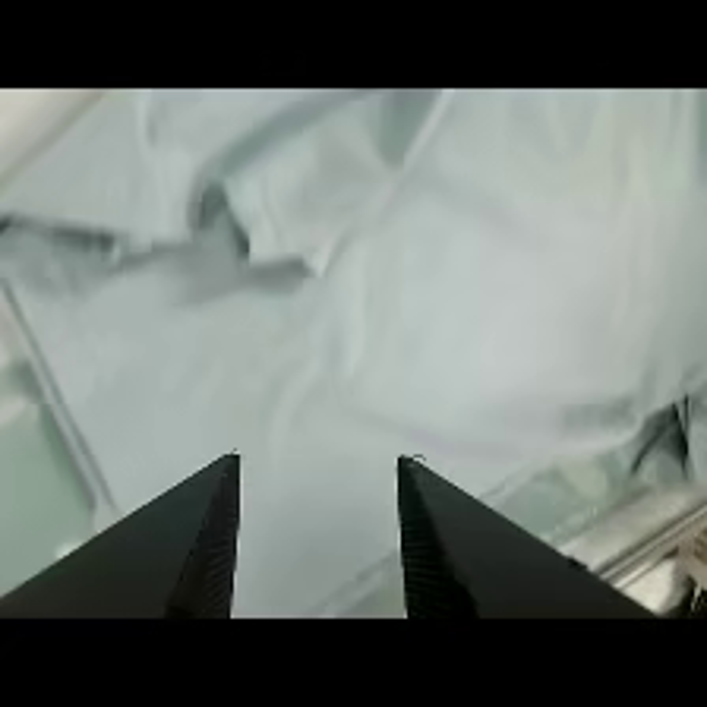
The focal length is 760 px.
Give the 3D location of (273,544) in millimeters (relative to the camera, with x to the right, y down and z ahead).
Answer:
(-28, 89, 378)

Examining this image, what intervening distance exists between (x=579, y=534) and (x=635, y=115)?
292 mm

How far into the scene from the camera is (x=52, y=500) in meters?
0.298

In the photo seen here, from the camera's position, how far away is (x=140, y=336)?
0.293m

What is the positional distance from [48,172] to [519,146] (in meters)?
0.225

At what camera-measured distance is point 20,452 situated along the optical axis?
283 mm

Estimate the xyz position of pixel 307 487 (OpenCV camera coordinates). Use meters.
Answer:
(-0.011, 0.060, 0.375)

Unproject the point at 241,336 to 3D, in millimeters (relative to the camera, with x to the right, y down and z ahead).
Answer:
(-37, -12, 320)

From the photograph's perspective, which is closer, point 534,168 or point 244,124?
point 244,124

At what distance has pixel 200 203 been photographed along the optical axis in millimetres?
287

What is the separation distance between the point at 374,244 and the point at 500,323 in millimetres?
105

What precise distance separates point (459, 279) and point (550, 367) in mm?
107

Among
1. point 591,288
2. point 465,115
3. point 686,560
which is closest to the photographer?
point 465,115

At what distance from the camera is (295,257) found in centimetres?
32.0

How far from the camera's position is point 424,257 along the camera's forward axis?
36.2 centimetres

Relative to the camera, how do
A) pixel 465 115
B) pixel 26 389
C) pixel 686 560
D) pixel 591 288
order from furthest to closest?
pixel 686 560 → pixel 591 288 → pixel 465 115 → pixel 26 389

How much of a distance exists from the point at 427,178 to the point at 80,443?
190 millimetres

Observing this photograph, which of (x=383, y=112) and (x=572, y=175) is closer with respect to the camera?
(x=383, y=112)

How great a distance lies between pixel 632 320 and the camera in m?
0.482

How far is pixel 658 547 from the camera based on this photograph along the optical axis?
610 mm

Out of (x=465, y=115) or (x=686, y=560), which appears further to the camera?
(x=686, y=560)

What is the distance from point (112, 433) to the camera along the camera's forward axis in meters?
0.302

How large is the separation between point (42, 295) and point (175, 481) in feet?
0.340
